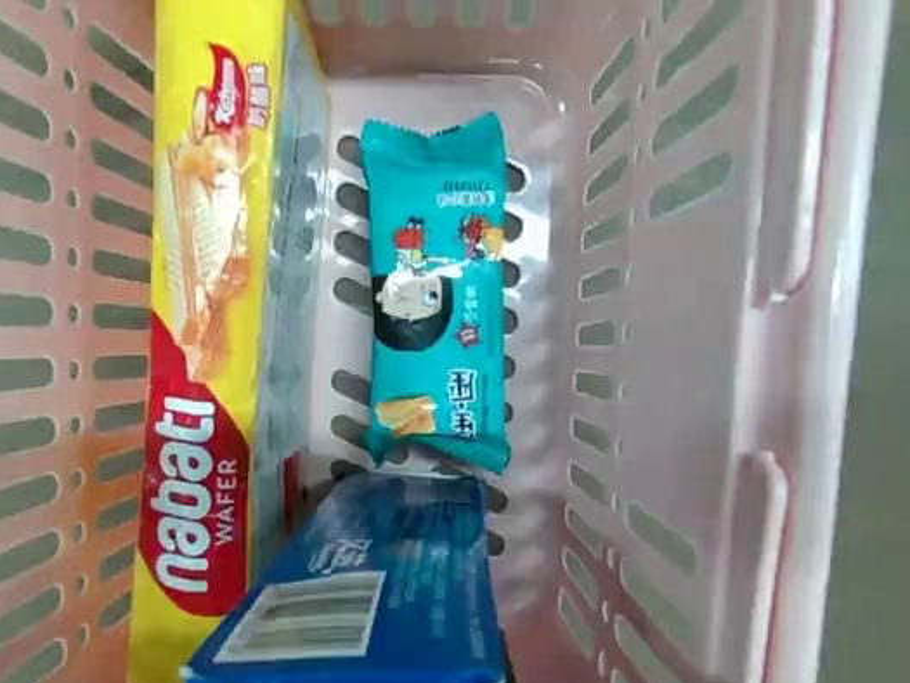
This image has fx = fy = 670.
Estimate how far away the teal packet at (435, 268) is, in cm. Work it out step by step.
Actual size ≈ 11.1 cm
Edge pixels: (433, 135), (439, 450)
Apparent size = √((439 - 433)² + (450 - 135)²) = 315 px
Distance from the camera = focal length · actual size / apparent size = 670 · 11.1 / 315 = 23.6 cm
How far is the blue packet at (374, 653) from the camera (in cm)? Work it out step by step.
Actual size ≈ 4.9 cm
Edge pixels: (196, 653), (503, 653)
Apparent size = 503 - 196 = 307 px
Distance from the camera = focal length · actual size / apparent size = 670 · 4.9 / 307 = 10.7 cm
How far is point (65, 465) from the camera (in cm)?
19.9
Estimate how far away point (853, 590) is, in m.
0.27
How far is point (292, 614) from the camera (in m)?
0.12
